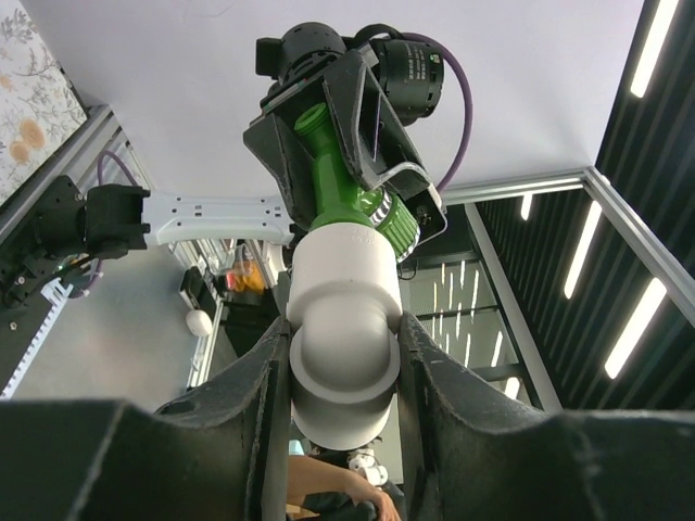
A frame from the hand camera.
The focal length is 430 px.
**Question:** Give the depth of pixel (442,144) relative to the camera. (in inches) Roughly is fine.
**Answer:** 33 inches.

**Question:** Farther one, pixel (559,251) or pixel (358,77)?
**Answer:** Pixel (559,251).

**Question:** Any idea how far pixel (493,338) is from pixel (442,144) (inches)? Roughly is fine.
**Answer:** 158 inches.

